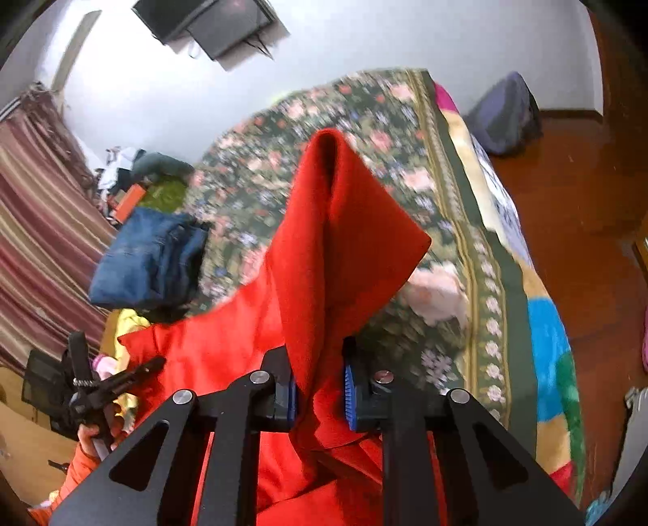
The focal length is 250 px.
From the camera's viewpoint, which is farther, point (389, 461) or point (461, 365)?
point (461, 365)

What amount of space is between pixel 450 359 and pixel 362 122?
50.5 cm

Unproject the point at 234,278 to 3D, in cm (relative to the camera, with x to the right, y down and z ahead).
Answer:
(-11.0, 1.4, 32.2)

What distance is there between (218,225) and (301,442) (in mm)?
401

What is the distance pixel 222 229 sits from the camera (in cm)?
39.5

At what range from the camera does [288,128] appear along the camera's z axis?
54.8 cm

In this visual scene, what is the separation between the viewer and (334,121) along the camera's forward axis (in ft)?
1.607

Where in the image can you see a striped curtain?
(37, 211)

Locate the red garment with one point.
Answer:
(332,243)

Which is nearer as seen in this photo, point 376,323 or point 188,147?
point 376,323

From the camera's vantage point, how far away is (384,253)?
0.096 m

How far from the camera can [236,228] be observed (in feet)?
1.193

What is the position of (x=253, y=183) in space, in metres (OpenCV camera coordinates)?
(-0.150, -0.201, 0.561)

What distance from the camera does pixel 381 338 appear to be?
0.174 m

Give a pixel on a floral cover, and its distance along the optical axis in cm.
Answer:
(365, 134), 48.2 cm

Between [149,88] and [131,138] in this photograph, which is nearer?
[149,88]

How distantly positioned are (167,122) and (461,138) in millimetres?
1697

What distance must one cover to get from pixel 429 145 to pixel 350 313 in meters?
0.474

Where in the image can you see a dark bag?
(506,113)

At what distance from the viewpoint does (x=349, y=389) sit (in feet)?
0.251

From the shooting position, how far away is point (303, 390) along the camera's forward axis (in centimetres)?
8.0
